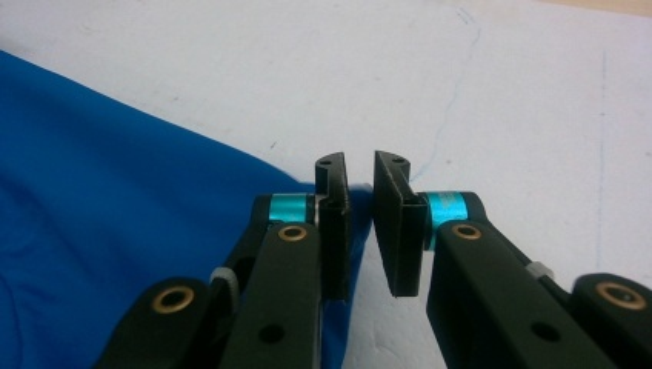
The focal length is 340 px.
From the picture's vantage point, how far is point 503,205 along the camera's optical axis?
0.466 feet

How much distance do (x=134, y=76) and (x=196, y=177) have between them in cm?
10.6

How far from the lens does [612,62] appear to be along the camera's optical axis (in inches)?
7.46

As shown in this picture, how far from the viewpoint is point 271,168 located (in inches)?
6.40

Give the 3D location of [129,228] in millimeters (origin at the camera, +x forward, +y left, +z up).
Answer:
(140, 83, -19)

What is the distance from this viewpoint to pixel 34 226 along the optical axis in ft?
0.49

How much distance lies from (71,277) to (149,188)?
0.05m

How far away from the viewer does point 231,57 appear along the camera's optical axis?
0.725 feet

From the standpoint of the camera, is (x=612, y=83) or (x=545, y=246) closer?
(x=545, y=246)

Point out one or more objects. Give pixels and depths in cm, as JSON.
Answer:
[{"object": "cloth", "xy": [116, 202], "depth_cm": 15.2}]

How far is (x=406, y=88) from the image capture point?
19.0 cm

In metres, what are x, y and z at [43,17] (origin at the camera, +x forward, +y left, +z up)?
(0.277, 0.235, 0.139)

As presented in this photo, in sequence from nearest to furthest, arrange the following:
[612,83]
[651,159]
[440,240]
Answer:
[440,240]
[651,159]
[612,83]

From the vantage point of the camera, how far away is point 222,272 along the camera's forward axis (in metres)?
0.06

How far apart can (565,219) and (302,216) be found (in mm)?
117

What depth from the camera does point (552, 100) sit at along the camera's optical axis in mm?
176

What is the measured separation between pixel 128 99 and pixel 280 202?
0.17m

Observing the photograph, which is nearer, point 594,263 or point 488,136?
point 594,263
